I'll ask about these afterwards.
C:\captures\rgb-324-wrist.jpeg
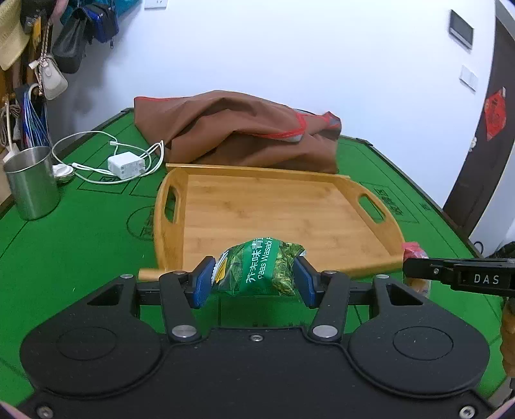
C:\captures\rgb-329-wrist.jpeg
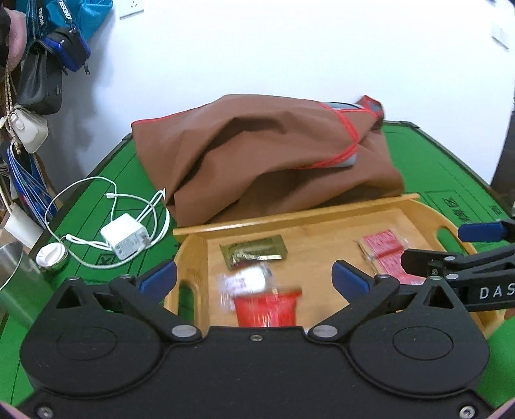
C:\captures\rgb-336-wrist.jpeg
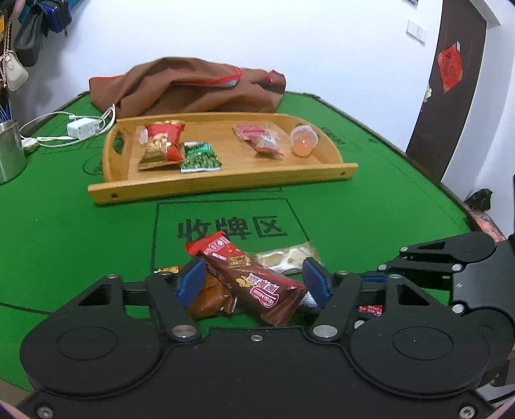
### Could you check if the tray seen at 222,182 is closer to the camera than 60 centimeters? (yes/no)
Yes

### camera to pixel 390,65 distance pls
94.0 centimeters.

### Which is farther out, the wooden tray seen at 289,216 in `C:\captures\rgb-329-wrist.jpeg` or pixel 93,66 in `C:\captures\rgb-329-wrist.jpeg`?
That's pixel 93,66 in `C:\captures\rgb-329-wrist.jpeg`.

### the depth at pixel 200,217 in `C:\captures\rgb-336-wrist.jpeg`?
Looks like 25.2 centimeters.

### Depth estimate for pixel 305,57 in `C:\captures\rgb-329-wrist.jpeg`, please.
That's 60.2 centimeters.

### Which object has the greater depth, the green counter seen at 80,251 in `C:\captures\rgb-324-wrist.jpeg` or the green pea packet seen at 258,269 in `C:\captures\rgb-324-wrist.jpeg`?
The green counter is further away.

